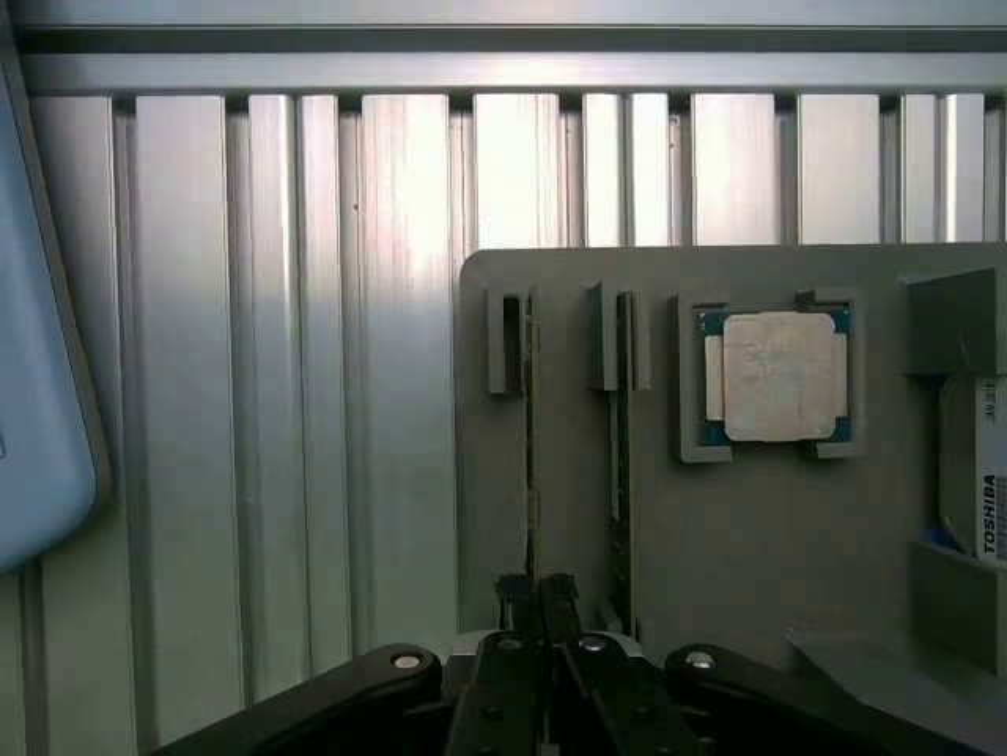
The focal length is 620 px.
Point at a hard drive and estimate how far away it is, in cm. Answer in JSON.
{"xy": [988, 473], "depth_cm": 19.4}
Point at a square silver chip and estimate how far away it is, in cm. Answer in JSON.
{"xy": [774, 375], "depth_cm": 20.6}
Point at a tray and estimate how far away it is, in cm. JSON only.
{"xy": [756, 552], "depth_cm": 22.1}
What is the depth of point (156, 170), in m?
0.218
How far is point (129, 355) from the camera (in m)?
0.219
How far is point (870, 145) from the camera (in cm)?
22.7
